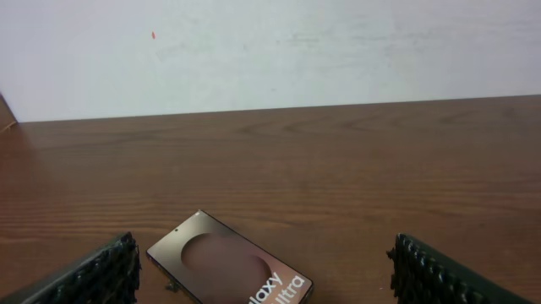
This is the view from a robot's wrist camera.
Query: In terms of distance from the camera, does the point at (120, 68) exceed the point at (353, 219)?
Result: Yep
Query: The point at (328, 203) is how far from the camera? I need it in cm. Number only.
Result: 35.5
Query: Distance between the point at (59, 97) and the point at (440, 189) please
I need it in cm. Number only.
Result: 74.1
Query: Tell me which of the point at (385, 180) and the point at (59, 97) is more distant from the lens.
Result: point at (59, 97)
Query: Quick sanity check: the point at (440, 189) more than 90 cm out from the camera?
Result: Nope
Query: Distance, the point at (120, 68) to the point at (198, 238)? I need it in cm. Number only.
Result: 43.8
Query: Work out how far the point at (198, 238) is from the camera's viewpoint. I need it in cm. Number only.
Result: 30.2
